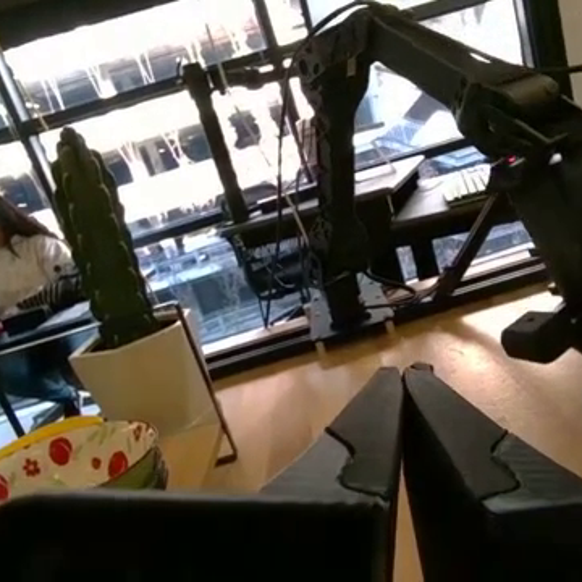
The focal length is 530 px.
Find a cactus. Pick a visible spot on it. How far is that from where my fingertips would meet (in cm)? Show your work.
Where the fingertips would meet: pixel (401, 387), depth ~ 11.0 cm
Cactus: pixel (86, 204), depth ~ 54.5 cm
Ahead = object depth - fingertip depth = 54.5 - 11.0 = 43.5 cm
Right of the fingertips ~ -28.9 cm
Down from the fingertips ~ -11.5 cm
Total distance = sqrt(ahead**2 + right**2 + down**2) = sqrt(43.5**2 + (-28.9)**2 + (-11.5)**2) = 53.5 cm
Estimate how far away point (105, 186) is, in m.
0.555
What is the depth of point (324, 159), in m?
0.676
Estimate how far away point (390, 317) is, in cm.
76.8
